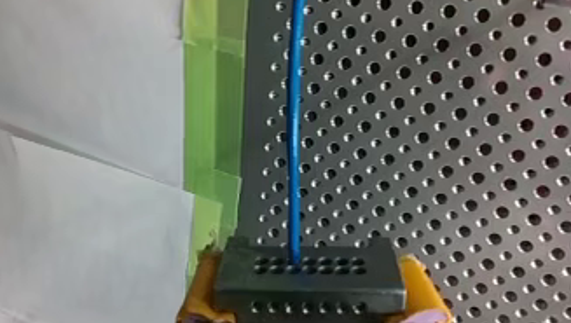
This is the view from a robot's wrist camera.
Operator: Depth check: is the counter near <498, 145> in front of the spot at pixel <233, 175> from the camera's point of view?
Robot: Yes.
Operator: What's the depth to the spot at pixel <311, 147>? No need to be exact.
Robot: 38 cm.
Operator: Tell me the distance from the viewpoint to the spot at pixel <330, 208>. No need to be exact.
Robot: Around 39 cm.
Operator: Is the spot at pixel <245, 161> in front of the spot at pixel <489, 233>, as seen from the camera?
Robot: No.
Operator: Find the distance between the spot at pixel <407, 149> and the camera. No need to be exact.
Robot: Close to 36 cm.
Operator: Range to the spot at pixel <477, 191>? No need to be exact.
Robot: Approximately 35 cm.
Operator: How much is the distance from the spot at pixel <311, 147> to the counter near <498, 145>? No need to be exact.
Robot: About 13 cm.
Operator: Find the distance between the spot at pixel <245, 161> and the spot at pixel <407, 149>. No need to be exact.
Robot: My estimate is 13 cm.
